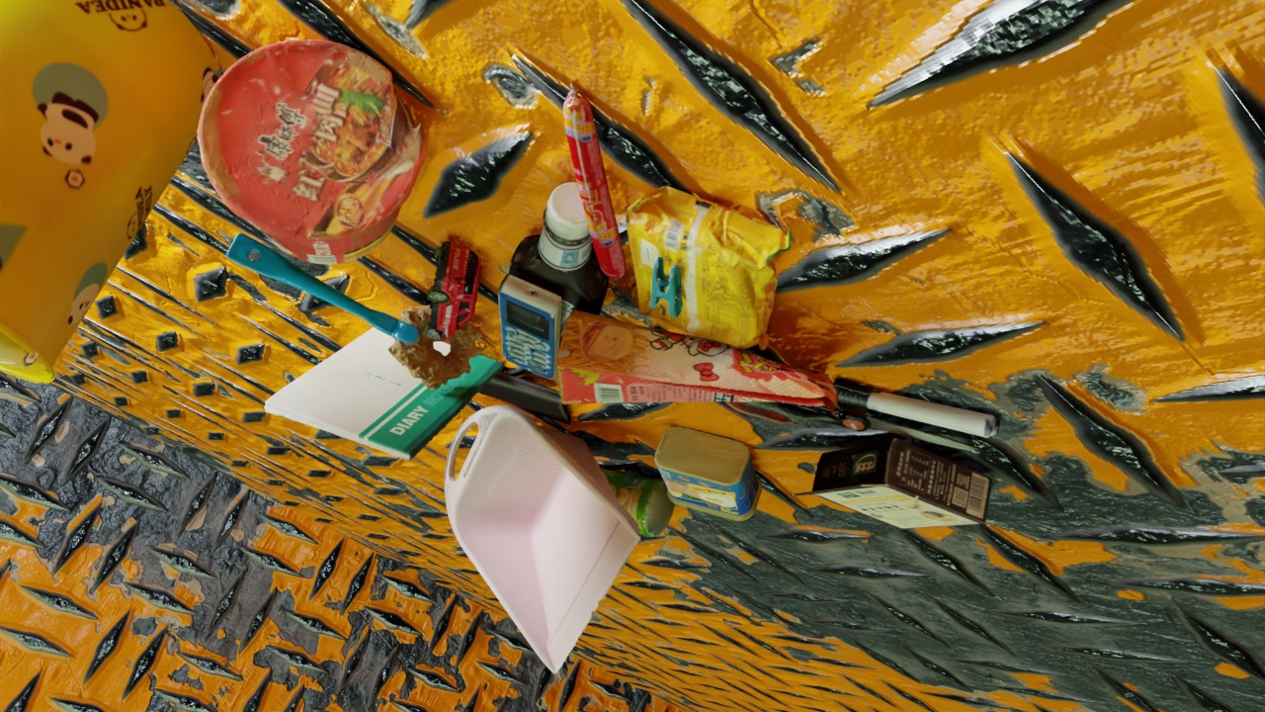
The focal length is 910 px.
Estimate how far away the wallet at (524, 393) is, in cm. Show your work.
Endpoints: (482, 384), (570, 418)
Real size ≈ 10.6 cm
Apparent size = sqrt((570 - 482)^2 + (418 - 384)^2) = 94 px
Distance = focal length * real size / apparent size = 910 * 10.6 / 94 = 102.6 cm
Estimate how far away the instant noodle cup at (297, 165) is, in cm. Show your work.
Endpoints: (197, 143), (424, 143)
Real size ≈ 15.7 cm
Apparent size = 424 - 197 = 227 px
Distance = focal length * real size / apparent size = 910 * 15.7 / 227 = 62.9 cm
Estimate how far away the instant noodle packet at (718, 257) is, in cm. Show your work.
Endpoints: (627, 243), (776, 282)
Real size ≈ 10.7 cm
Apparent size = sqrt((776 - 627)^2 + (282 - 243)^2) = 154 px
Distance = focal length * real size / apparent size = 910 * 10.7 / 154 = 63.2 cm
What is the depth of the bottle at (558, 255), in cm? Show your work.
Endpoints: (574, 182), (521, 279)
Real size ≈ 8.6 cm
Apparent size = sqrt((574 - 521)^2 + (279 - 182)^2) = 111 px
Distance = focal length * real size / apparent size = 910 * 8.6 / 111 = 70.5 cm
